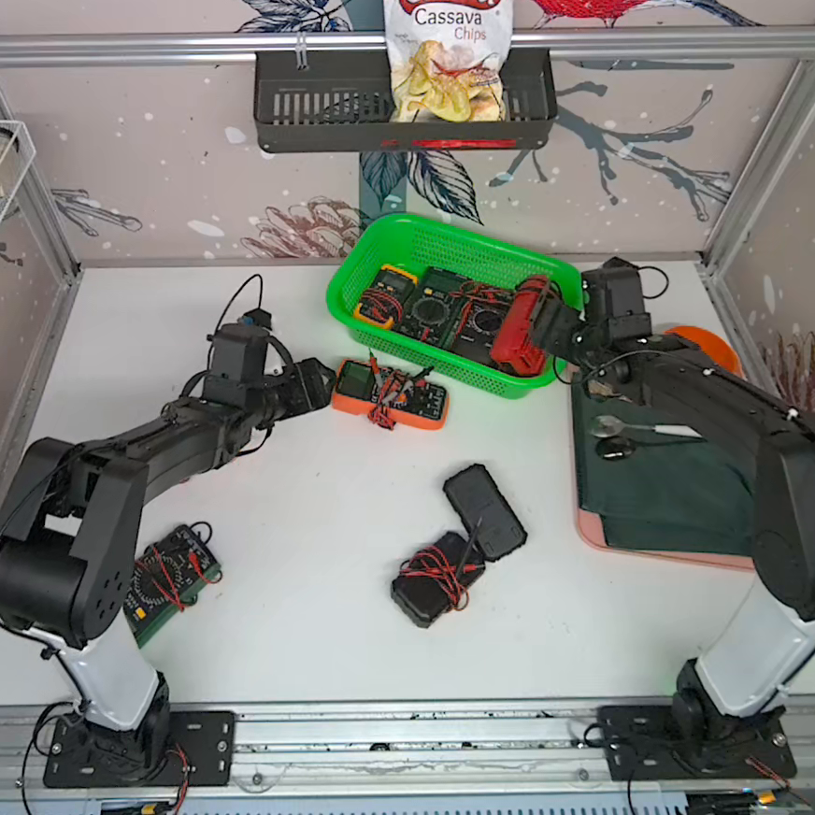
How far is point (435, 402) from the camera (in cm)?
100.5
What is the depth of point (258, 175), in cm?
115.2
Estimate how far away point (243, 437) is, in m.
0.742
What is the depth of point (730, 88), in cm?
104.7
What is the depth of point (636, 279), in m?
0.748
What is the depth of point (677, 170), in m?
1.171
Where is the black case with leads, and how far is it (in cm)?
(436, 579), 81.9 cm
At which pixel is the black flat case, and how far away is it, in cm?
(487, 514), 88.7 cm
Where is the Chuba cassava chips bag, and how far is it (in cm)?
(450, 55), 85.1 cm
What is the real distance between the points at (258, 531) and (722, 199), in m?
0.970
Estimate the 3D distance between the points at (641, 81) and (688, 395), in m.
0.613
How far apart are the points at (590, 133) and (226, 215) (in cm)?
63.8
